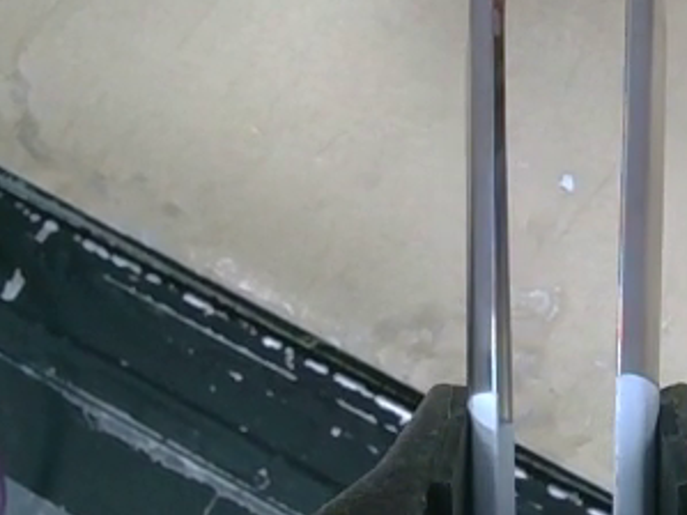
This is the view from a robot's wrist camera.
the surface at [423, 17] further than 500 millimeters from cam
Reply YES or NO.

NO.

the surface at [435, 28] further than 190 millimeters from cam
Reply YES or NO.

YES.

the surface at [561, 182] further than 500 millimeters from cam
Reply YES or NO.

NO.

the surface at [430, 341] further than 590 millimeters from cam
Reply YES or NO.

NO.

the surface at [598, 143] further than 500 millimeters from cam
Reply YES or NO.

NO.

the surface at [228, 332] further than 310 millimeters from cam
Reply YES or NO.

YES.

